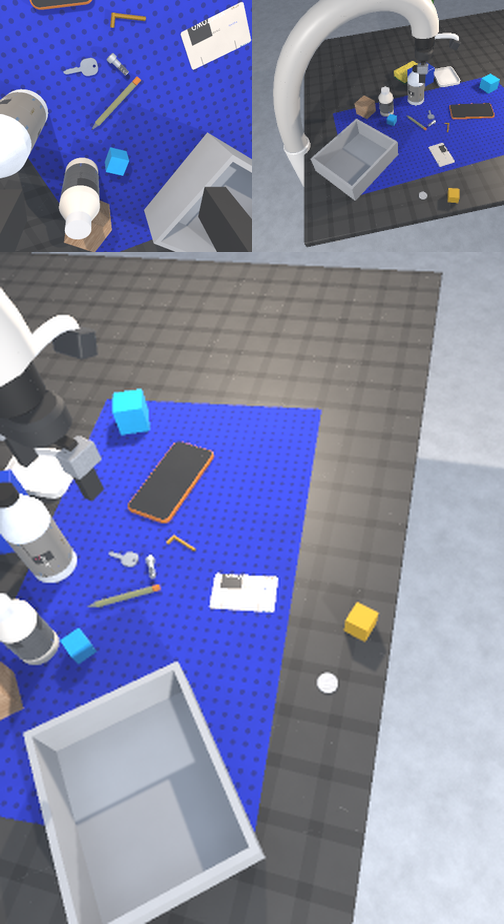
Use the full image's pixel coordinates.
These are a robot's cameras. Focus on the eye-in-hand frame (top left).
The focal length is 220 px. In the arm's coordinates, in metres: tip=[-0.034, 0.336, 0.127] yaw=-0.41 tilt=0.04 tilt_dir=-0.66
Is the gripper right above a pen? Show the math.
Pen: at (116, 102)
Where the gripper would land: (100, 92)
Gap right in the image ~ 0.023 m
Gap up in the image ~ -0.012 m
Image right, in the arm's axes = (cos(yaw), sin(yaw)) = (cos(-0.41), sin(-0.41)) = (0.917, -0.399)
Image up, in the arm's axes = (-sin(yaw), cos(yaw)) = (0.399, 0.917)
Move = gap right * image right + gap up * image up = 0.023 * (0.917, -0.399) + (-0.012) * (0.399, 0.917) = (0.016, -0.020) m
Target = tip + move = (-0.034, 0.336) + (0.016, -0.020) = (-0.018, 0.316) m
Length of the move = sqrt(0.016**2 + (-0.020)**2) = 0.026 m
Lined up (within 0.02 m)? 0.026 >= 0.02, so no
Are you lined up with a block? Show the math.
Block: at (116, 161)
Where the gripper would land: (100, 92)
Gap right in the image ~ 0.023 m
Gap up in the image ~ -0.097 m
Image right, in the arm's axes = (cos(yaw), sin(yaw)) = (cos(-0.41), sin(-0.41)) = (0.917, -0.399)
Image up, in the arm's axes = (-sin(yaw), cos(yaw)) = (0.399, 0.917)
Move = gap right * image right + gap up * image up = 0.023 * (0.917, -0.399) + (-0.097) * (0.399, 0.917) = (-0.018, -0.098) m
Target = tip + move = (-0.034, 0.336) + (-0.018, -0.098) = (-0.052, 0.238) m
Length of the move = sqrt((-0.018)**2 + (-0.098)**2) = 0.100 m
Lined up (within 0.02 m)? 0.100 >= 0.02, so no
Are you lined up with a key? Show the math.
Key: at (85, 67)
Where the gripper would land: (100, 92)
Gap right in the image ~ -0.020 m
Gap up in the image ~ 0.034 m
Image right, in the arm's axes = (cos(yaw), sin(yaw)) = (cos(-0.41), sin(-0.41)) = (0.917, -0.399)
Image up, in the arm's axes = (-sin(yaw), cos(yaw)) = (0.399, 0.917)
Move = gap right * image right + gap up * image up = -0.020 * (0.917, -0.399) + 0.034 * (0.399, 0.917) = (-0.005, 0.039) m
Target = tip + move = (-0.034, 0.336) + (-0.005, 0.039) = (-0.039, 0.375) m
Length of the move = sqrt((-0.005)**2 + 0.039**2) = 0.039 m
Lined up (within 0.02 m)? 0.039 >= 0.02, so no
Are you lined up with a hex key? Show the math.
Hex key: at (125, 17)
Where the gripper would land: (100, 92)
Gap right in the image ~ 0.030 m
Gap up in the image ~ 0.096 m
Image right, in the arm's axes = (cos(yaw), sin(yaw)) = (cos(-0.41), sin(-0.41)) = (0.917, -0.399)
Image up, in the arm's axes = (-sin(yaw), cos(yaw)) = (0.399, 0.917)
Move = gap right * image right + gap up * image up = 0.030 * (0.917, -0.399) + 0.096 * (0.399, 0.917) = (0.066, 0.076) m
Target = tip + move = (-0.034, 0.336) + (0.066, 0.076) = (0.032, 0.412) m
Length of the move = sqrt(0.066**2 + 0.076**2) = 0.101 m
Lined up (within 0.02 m)? 0.101 >= 0.02, so no
